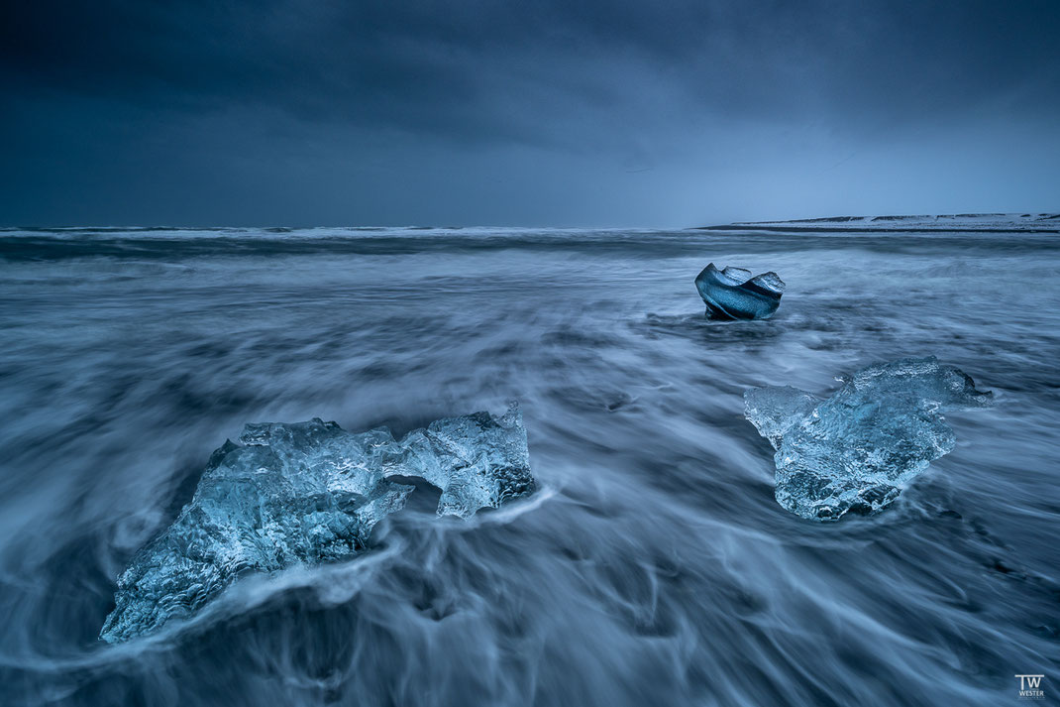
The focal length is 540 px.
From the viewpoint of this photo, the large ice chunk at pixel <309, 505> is 116 centimeters away.
